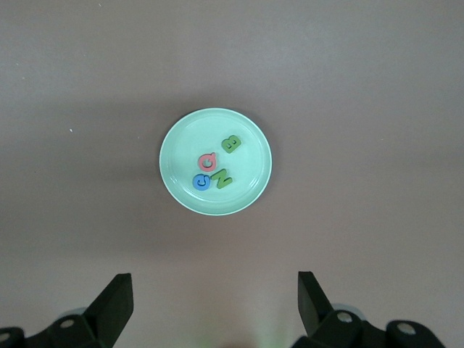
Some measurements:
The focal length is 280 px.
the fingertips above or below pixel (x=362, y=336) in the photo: above
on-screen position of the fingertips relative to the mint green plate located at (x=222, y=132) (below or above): below
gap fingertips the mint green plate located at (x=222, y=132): 0.36 m
